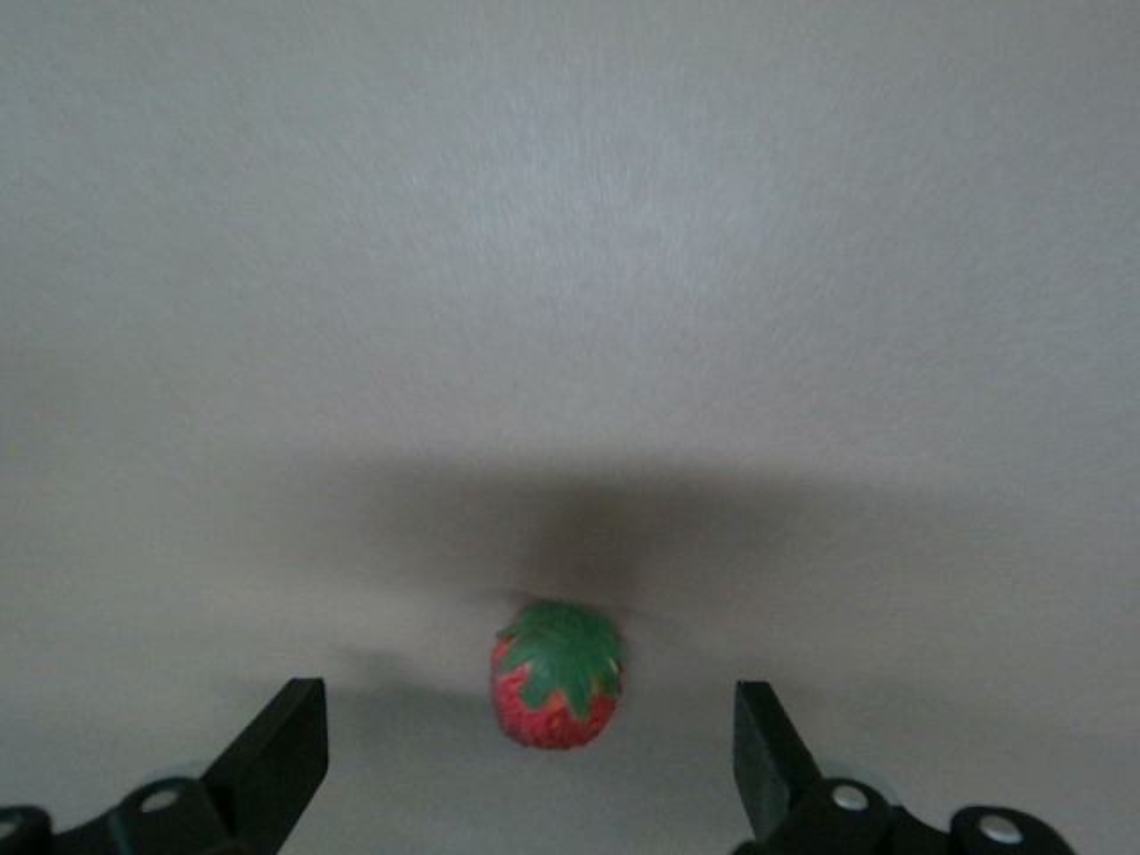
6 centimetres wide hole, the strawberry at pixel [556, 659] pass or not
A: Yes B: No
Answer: A
